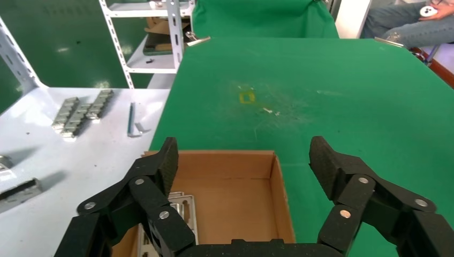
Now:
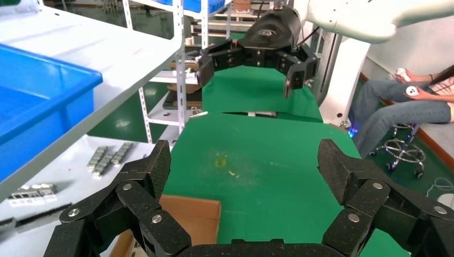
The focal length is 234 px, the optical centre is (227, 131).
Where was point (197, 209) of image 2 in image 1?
[239, 168]
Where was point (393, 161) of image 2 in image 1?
hidden
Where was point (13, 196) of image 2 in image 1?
out of view
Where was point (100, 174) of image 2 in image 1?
[74, 134]
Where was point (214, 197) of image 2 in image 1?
[255, 146]
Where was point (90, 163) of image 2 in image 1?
[57, 121]
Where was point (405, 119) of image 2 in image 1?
[429, 39]
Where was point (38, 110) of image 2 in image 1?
out of view
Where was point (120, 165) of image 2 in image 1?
[101, 121]
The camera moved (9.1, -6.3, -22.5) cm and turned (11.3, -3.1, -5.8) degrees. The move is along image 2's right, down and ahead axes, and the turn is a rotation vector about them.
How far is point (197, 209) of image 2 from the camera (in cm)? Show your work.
Match in image 1: (239, 168)
Lens distortion: small
Corrected for the turn = (239, 168) rotated by (-11.3, 3.1, 5.8) degrees = (246, 219)
Shift in x = 246 − 197 = 49 px
Pixels from centre = 246 − 227 = 19 px
Depth = (focal length × move right − pixels from centre × move ahead) ÷ shift = (234 × 9.1 − 19 × (-22.5)) ÷ 49 = (2129.4 − (-427.5)) ÷ 49 = 2556.9 ÷ 49 = 52.2 cm
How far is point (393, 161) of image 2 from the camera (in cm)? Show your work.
Match in image 1: hidden, so can't triangulate
Depth by eye ≈ 218.6 cm
